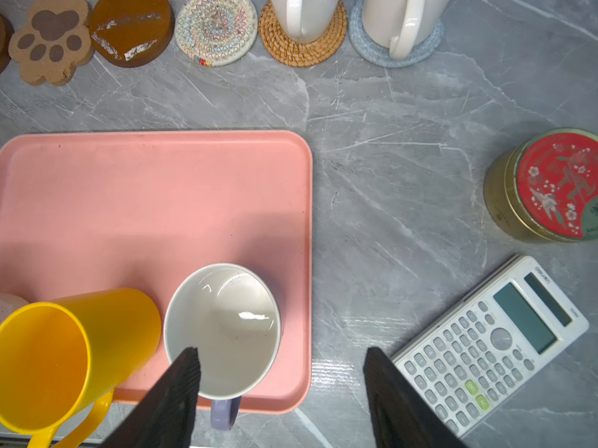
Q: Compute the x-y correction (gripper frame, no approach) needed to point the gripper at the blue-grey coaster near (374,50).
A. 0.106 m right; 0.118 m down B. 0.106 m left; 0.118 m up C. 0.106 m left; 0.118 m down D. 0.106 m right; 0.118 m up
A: D.
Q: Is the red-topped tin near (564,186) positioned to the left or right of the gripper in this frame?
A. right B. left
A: A.
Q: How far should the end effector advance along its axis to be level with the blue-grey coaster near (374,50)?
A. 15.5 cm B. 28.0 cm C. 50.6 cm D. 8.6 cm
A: B.
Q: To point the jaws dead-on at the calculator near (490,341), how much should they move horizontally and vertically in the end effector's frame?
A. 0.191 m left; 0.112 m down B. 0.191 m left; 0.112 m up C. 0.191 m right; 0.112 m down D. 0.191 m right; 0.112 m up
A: C.
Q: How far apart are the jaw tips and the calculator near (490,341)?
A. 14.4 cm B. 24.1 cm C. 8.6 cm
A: B.
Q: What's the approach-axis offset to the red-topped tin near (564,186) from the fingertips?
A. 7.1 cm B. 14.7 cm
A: B.
